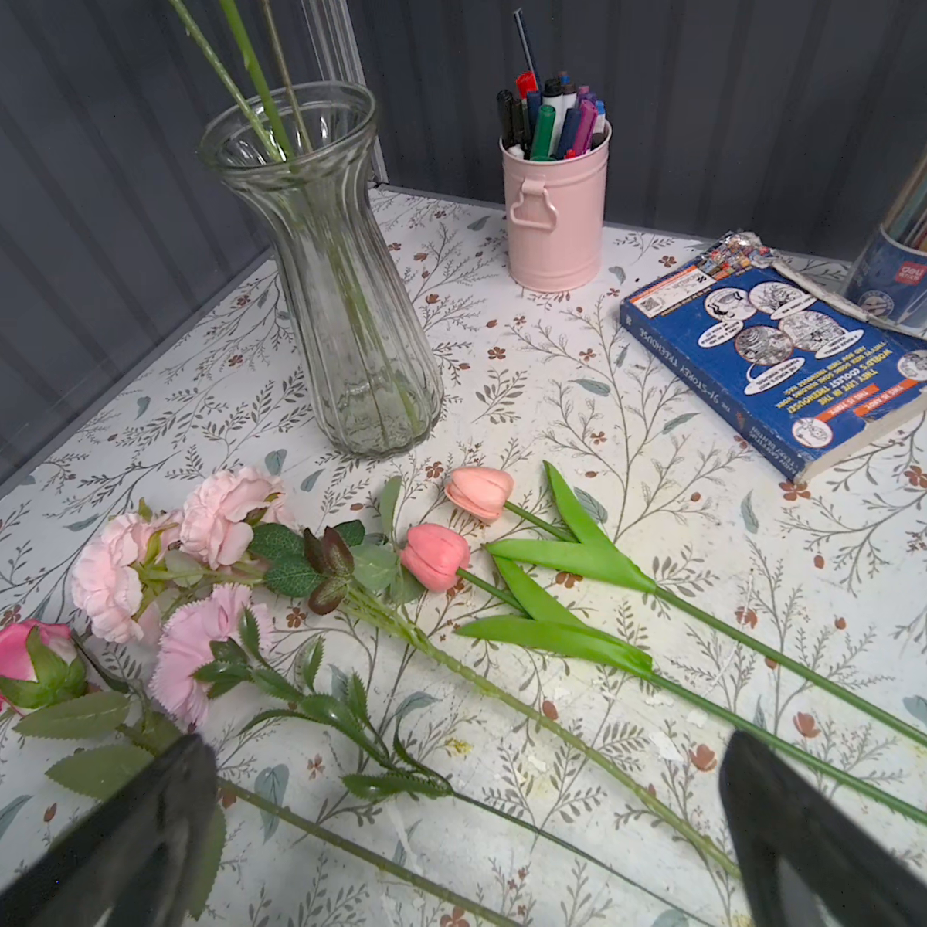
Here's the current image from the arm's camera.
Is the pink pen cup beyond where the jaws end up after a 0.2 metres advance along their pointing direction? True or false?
true

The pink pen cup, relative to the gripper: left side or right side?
right

